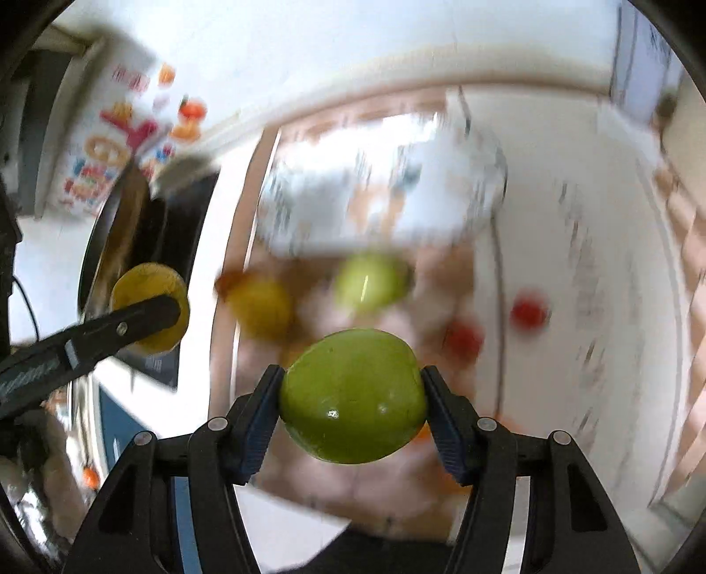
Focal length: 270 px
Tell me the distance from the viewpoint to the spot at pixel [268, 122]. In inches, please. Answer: About 15.4 inches.
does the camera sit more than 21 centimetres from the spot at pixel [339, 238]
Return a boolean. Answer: True
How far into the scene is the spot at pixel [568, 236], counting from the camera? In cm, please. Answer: About 19.1 centimetres.
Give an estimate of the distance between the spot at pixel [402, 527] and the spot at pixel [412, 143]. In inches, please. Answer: About 15.9 inches.
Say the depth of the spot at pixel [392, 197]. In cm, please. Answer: About 26.3 centimetres.
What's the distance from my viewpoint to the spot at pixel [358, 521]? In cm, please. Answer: About 20.8 centimetres.
